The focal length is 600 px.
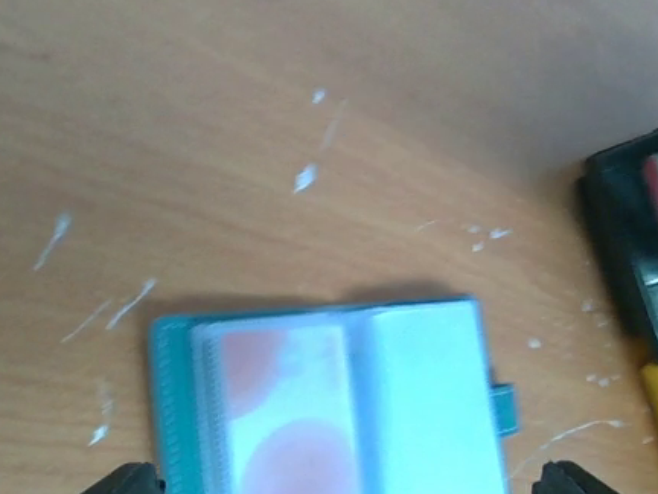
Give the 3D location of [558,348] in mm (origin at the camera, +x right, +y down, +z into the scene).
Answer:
(122, 54, 313)

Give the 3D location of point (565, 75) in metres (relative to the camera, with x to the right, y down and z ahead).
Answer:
(0.148, -0.107, 0.375)

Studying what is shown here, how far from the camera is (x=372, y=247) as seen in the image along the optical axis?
25.3 centimetres

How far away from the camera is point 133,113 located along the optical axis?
20.5cm

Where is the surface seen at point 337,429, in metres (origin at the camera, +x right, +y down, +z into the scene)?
(0.003, 0.065, 0.209)

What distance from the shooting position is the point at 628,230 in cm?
32.1

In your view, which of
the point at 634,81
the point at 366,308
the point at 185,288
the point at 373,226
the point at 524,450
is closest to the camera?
the point at 185,288

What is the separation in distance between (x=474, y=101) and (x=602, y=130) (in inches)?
4.88

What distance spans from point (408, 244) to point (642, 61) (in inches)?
11.60

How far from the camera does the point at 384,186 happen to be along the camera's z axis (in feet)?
0.87

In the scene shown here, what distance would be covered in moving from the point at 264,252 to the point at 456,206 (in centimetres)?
11.1

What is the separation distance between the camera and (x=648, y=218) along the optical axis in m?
0.32

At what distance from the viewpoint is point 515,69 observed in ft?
1.13

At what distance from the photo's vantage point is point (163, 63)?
216 mm

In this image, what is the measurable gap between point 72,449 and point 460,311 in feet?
0.51

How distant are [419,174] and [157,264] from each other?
0.438 ft

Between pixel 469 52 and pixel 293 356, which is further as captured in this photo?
pixel 469 52

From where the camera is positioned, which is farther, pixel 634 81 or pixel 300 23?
pixel 634 81

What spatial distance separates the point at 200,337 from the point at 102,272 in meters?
0.04

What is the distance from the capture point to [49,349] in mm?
173

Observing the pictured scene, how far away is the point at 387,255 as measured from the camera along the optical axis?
0.26m

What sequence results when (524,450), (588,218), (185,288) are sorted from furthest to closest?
(588,218) > (524,450) > (185,288)

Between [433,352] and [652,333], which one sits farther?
[652,333]
